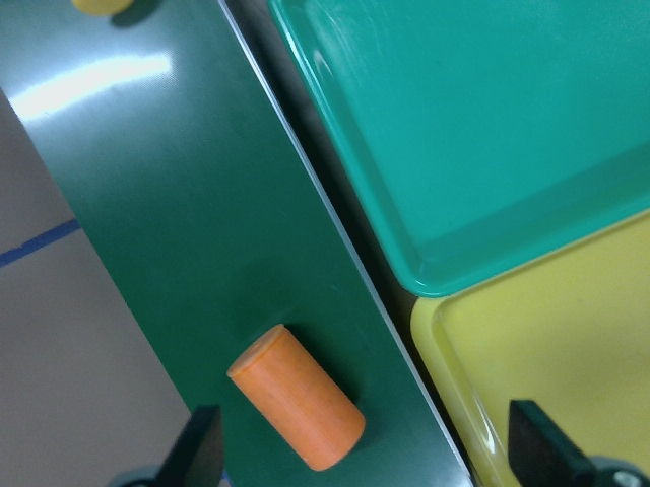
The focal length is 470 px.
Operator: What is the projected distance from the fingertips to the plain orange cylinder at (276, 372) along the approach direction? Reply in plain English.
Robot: The axial distance from the jaws to the plain orange cylinder at (276, 372) is 115 mm.
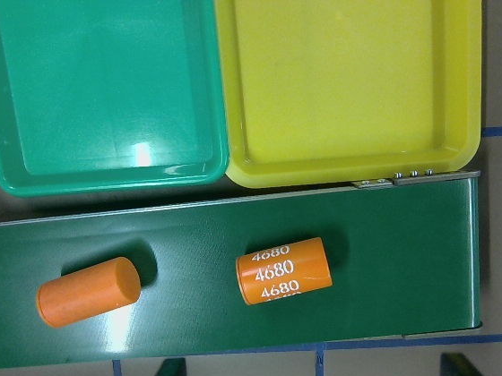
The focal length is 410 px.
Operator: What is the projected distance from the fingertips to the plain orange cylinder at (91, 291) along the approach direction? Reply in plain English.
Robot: The axial distance from the jaws to the plain orange cylinder at (91, 291) is 219 mm.
